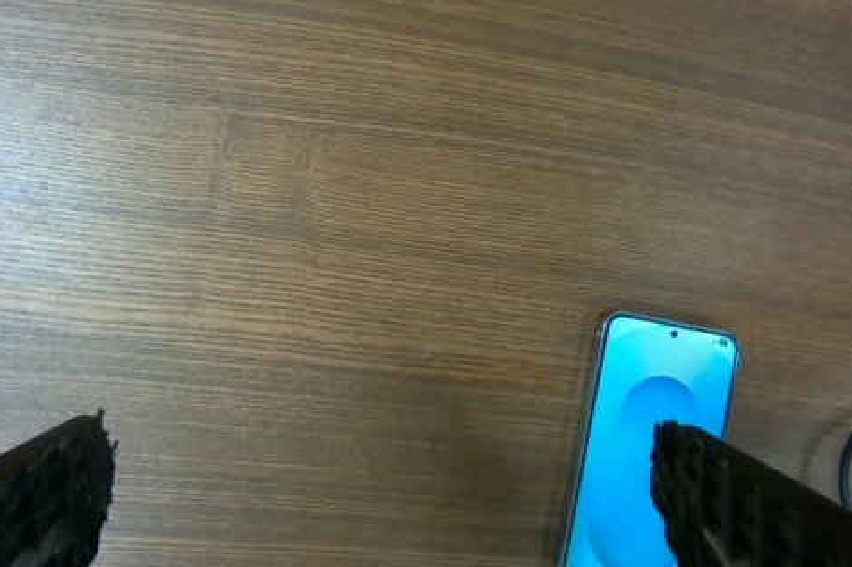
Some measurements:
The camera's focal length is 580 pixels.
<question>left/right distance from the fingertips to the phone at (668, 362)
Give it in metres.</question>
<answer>Right 0.132 m.</answer>
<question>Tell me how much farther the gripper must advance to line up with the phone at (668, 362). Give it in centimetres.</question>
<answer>15.3 cm.</answer>
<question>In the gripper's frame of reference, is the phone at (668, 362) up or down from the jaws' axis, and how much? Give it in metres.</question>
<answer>Down 0.098 m.</answer>
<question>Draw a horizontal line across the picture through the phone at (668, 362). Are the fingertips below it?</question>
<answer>Yes.</answer>
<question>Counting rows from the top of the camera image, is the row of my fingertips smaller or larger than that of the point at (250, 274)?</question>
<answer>Larger.</answer>
